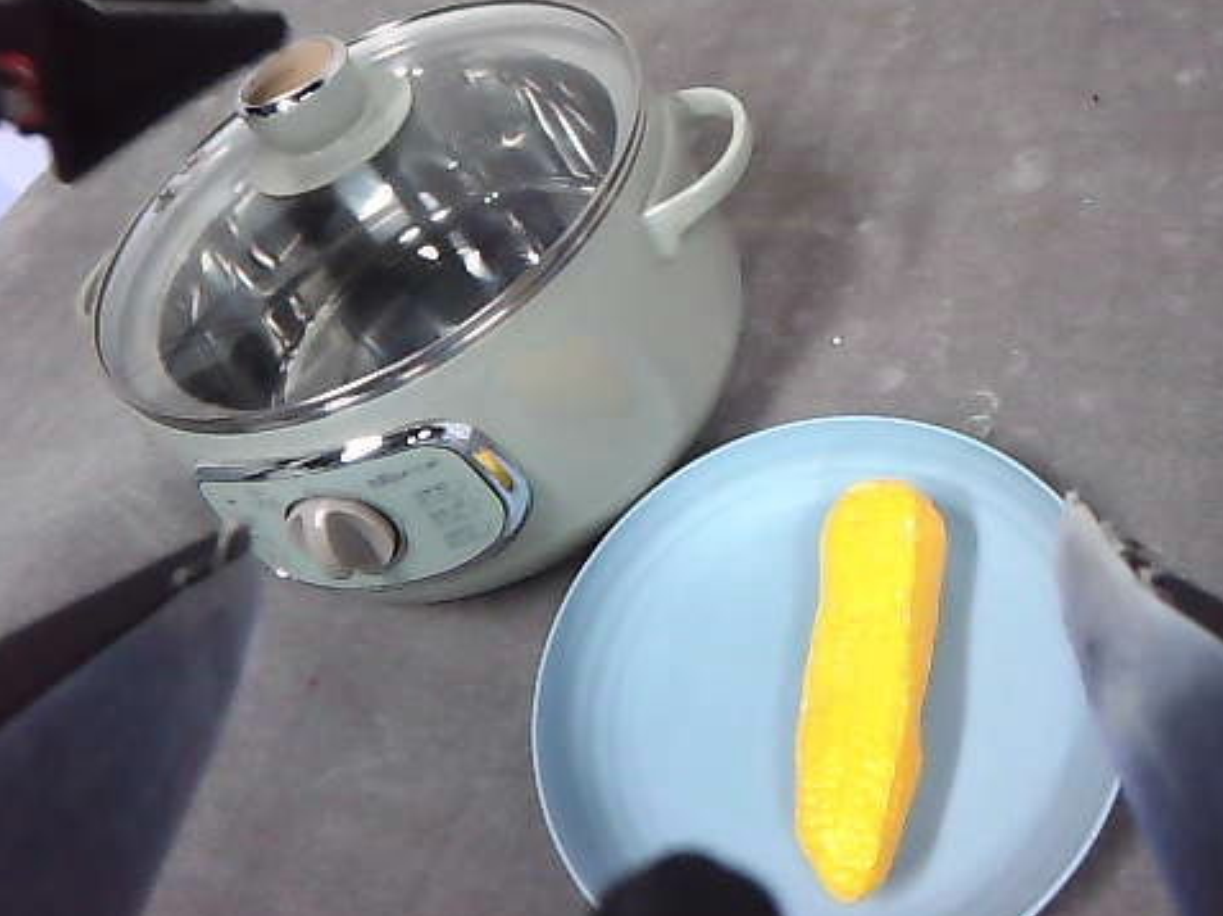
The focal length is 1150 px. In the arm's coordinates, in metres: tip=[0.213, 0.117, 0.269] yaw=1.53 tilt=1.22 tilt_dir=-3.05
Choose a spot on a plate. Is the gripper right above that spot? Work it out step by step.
Plate: pixel (649, 722)
Going straight down, the gripper lands: below the picture
Offset right in the picture ≈ -0.089 m
Offset up in the picture ≈ 0.125 m
Picture right, in the arm's axes = (cos(yaw), sin(yaw)) = (cos(1.53), sin(1.53)) = (0.041, 0.999)
Picture up, in the arm's axes = (-sin(yaw), cos(yaw)) = (-0.999, 0.041)
Move = offset right × picture right + offset up × picture up = -0.089 × (0.041, 0.999) + 0.125 × (-0.999, 0.041) = (-0.129, -0.084) m
Goal = tip + move = (0.213, 0.117) + (-0.129, -0.084) = (0.084, 0.033) m
Length of the move = √((-0.129)² + (-0.084)²) = 0.154 m
Lined up (within 0.02 m)? 0.154 ≥ 0.02, so no
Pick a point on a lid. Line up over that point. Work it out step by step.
Lid: pixel (380, 209)
Going straight down, the gripper lands: below the picture
Offset right in the picture ≈ -0.191 m
Offset up in the picture ≈ 0.345 m
Picture right, in the arm's axes = (cos(yaw), sin(yaw)) = (cos(1.53), sin(1.53)) = (0.041, 0.999)
Picture up, in the arm's axes = (-sin(yaw), cos(yaw)) = (-0.999, 0.041)
Move = offset right × picture right + offset up × picture up = -0.191 × (0.041, 0.999) + 0.345 × (-0.999, 0.041) = (-0.352, -0.177) m
Goal = tip + move = (0.213, 0.117) + (-0.352, -0.177) = (-0.139, -0.060) m
Length of the move = √((-0.352)² + (-0.177)²) = 0.394 m
Already lined up (within 0.02 m)? 0.394 ≥ 0.02, so no
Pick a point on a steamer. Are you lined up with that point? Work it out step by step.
Steamer: pixel (573, 363)
Going straight down, the gripper lands: below the picture
Offset right in the picture ≈ -0.086 m
Offset up in the picture ≈ 0.207 m
Picture right, in the arm's axes = (cos(yaw), sin(yaw)) = (cos(1.53), sin(1.53)) = (0.041, 0.999)
Picture up, in the arm's axes = (-sin(yaw), cos(yaw)) = (-0.999, 0.041)
Move = offset right × picture right + offset up × picture up = -0.086 × (0.041, 0.999) + 0.207 × (-0.999, 0.041) = (-0.210, -0.077) m
Goal = tip + move = (0.213, 0.117) + (-0.210, -0.077) = (0.003, 0.040) m
Length of the move = √((-0.210)² + (-0.077)²) = 0.224 m
Lined up (within 0.02 m)? 0.224 ≥ 0.02, so no
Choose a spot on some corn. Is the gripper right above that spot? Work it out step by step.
Corn: pixel (867, 678)
Going straight down, the gripper lands: below the picture
Offset right in the picture ≈ -0.007 m
Offset up in the picture ≈ 0.109 m
Picture right, in the arm's axes = (cos(yaw), sin(yaw)) = (cos(1.53), sin(1.53)) = (0.041, 0.999)
Picture up, in the arm's axes = (-sin(yaw), cos(yaw)) = (-0.999, 0.041)
Move = offset right × picture right + offset up × picture up = -0.007 × (0.041, 0.999) + 0.109 × (-0.999, 0.041) = (-0.109, -0.003) m
Goal = tip + move = (0.213, 0.117) + (-0.109, -0.003) = (0.104, 0.114) m
Length of the move = √((-0.109)² + (-0.003)²) = 0.109 m
Lined up (within 0.02 m)? 0.109 ≥ 0.02, so no
